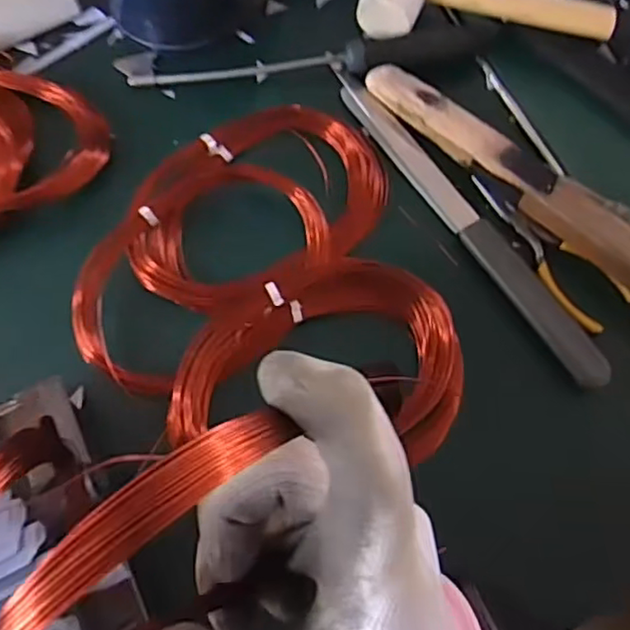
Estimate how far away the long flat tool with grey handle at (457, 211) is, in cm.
40.1
